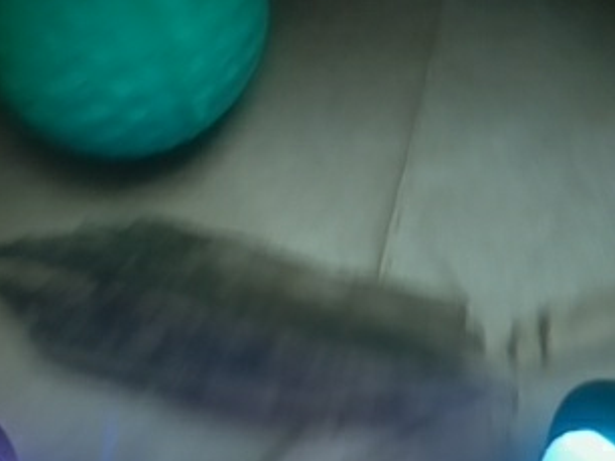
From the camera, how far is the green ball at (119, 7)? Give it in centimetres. 7.3
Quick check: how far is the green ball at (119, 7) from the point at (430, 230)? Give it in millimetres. 52
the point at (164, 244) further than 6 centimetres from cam yes
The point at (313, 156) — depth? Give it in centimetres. 10.0
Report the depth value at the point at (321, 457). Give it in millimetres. 89
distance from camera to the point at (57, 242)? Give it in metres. 0.096
